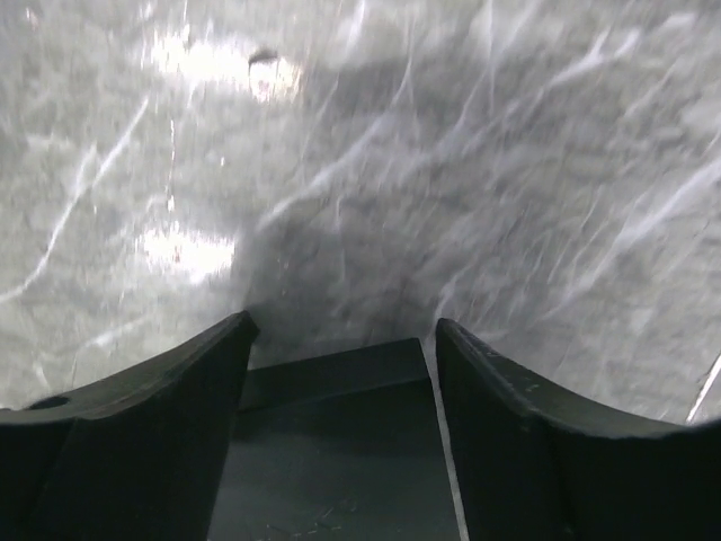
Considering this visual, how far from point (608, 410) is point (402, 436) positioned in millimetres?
81

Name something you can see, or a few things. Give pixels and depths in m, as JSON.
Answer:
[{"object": "switch", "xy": [339, 428], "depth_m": 0.141}]

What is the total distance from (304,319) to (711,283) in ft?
0.462

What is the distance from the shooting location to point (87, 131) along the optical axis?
13.0 cm

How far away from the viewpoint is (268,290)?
0.148 metres

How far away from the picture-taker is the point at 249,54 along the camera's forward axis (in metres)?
0.124

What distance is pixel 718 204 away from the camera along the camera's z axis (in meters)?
0.141

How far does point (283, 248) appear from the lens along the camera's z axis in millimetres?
144

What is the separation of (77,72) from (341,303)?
10.4 cm

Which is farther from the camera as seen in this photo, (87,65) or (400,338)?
(400,338)

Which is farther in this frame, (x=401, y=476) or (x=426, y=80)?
(x=401, y=476)

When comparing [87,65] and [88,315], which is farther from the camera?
[88,315]

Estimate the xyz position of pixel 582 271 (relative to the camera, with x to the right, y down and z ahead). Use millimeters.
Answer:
(76, -1, 148)

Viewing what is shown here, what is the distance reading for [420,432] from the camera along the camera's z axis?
5.65 inches

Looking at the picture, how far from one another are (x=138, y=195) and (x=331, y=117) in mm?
65

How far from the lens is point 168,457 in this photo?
86 millimetres

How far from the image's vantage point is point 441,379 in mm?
137

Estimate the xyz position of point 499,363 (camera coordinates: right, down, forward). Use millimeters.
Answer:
(32, 20, 100)
